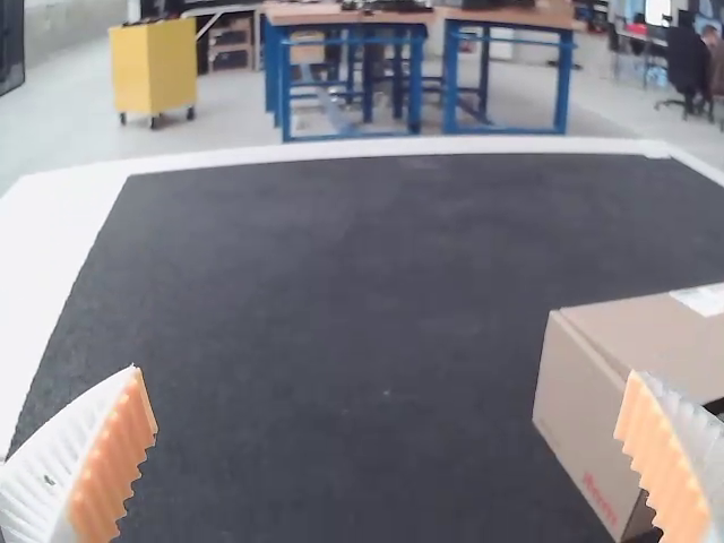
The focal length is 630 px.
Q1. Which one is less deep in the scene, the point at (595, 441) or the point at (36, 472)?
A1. The point at (36, 472) is closer to the camera.

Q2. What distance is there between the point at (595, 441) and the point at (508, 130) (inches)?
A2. They're about 140.3 inches apart.

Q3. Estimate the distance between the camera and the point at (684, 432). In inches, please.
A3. It's 4.0 inches away.

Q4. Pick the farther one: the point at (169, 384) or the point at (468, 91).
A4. It would be the point at (468, 91).

